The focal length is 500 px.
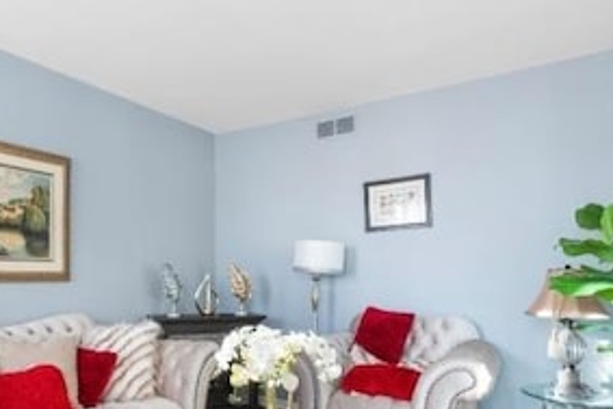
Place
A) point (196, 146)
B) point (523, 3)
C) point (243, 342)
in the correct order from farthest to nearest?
point (196, 146), point (523, 3), point (243, 342)

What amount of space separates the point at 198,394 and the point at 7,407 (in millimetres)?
1053

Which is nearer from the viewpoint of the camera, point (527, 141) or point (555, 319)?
point (555, 319)

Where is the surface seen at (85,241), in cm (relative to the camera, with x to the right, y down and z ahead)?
(-156, 26, 325)

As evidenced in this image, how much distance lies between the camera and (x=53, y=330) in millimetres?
2706

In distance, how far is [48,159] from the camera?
3.01m

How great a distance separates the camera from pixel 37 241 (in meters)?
2.90

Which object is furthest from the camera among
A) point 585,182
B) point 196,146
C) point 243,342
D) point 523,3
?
point 196,146

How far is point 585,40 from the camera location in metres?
3.39

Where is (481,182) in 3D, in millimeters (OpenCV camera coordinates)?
(1118, -92, 3712)

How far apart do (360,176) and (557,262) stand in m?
1.44

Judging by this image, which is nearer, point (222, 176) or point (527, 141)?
point (527, 141)

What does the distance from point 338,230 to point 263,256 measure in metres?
0.71

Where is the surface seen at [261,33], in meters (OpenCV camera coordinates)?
(-0.30, -0.92, 2.98)

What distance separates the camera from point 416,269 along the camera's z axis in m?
3.80

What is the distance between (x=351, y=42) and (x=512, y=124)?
127 centimetres

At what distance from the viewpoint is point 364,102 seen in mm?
4134

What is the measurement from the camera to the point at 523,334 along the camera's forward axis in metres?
3.45

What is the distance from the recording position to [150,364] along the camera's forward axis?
8.61ft

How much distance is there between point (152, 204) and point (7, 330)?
1.61 metres

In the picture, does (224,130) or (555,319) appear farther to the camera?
(224,130)

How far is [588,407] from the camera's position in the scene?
8.55 feet

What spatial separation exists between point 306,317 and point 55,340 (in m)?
2.20
